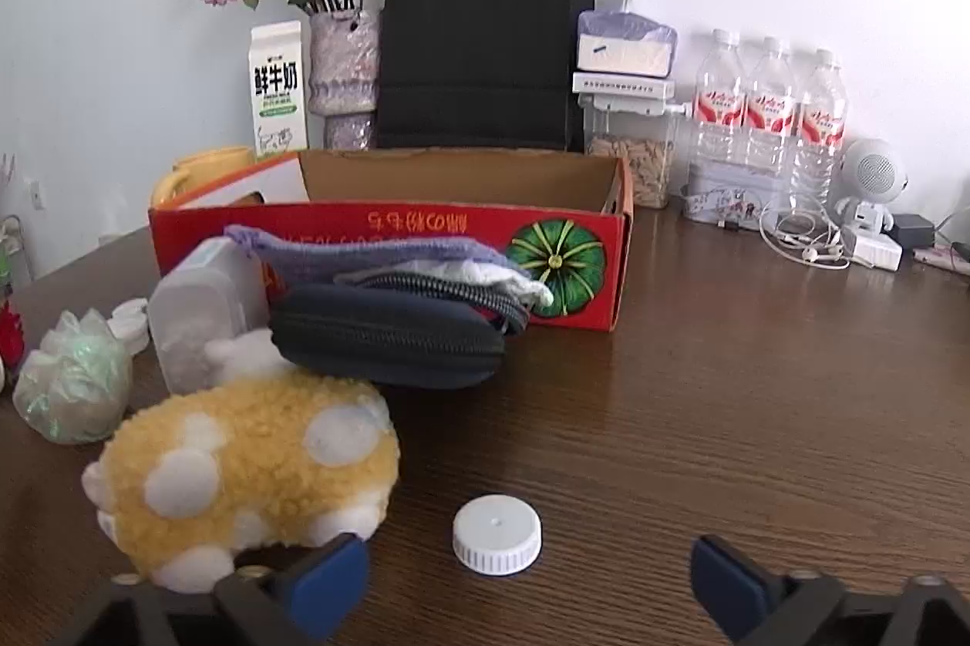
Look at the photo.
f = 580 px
Operator: Suppose the small white bottle cap at column 498, row 533 and the stuffed toy swapped positions. From the camera's view, which side of the small white bottle cap at column 498, row 533 would the stuffed toy sit on, right or left?
Robot: right
Operator: Which side of the image is free of the purple cloth at column 301, row 261, left or right?
Robot: right
Operator: Pushed sideways the long way to the frame's border, which border does the stuffed toy hit, left or right?
Robot: right
Operator: Would the right arm have the shorter reach to the plastic bag at column 74, row 387, if arms stood at the photo's left and right edges?
Robot: no
Operator: If a curtain were drawn across the photo starting from the right edge, would the plastic bag at column 74, row 387 be hidden before the centre is?
Robot: no
